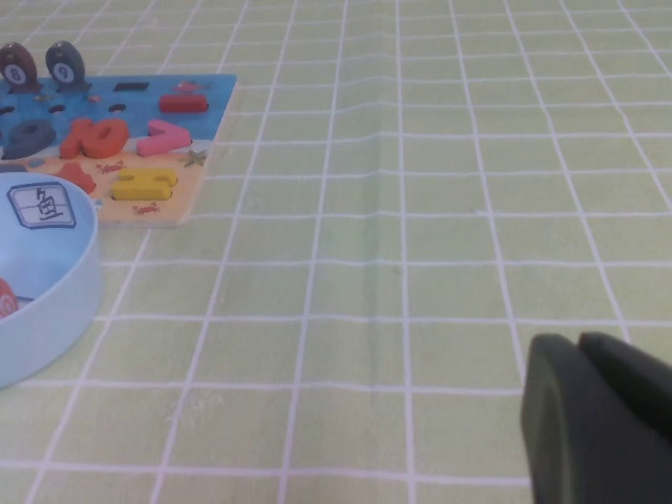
1. How far off is the spot at x=449, y=83 from whoever took this picture?
[a] 468mm [b] 1063mm [c] 705mm
[a] 468mm
2. Give me the range from the camera to the spot at x=399, y=267.
[a] 324mm [b] 645mm
[a] 324mm
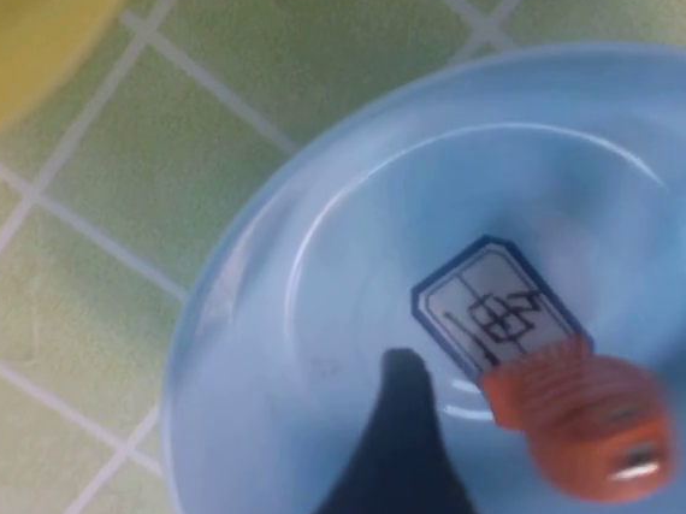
3. How far off is the spot at x=273, y=71 from whoever took this picture?
[a] 76mm [b] 143mm
[b] 143mm
4. Give me the range from the camera to the spot at x=67, y=275.
[a] 79mm [b] 157mm [c] 111mm [d] 222mm
[b] 157mm
